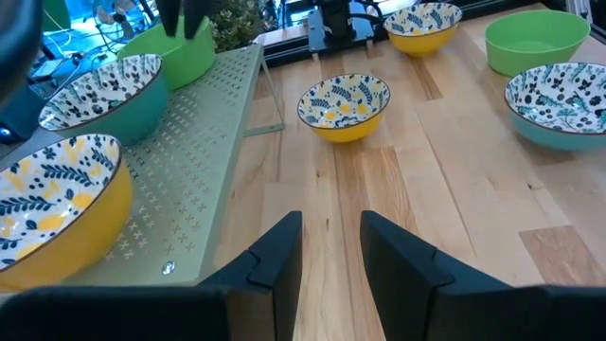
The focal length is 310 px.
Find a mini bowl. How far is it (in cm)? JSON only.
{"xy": [421, 25], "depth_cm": 54.9}
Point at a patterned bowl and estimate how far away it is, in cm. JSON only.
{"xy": [93, 98], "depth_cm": 32.2}
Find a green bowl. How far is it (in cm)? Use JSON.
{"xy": [535, 38], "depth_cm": 46.1}
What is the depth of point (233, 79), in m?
0.35
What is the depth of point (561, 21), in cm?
43.1
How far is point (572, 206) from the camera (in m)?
0.29
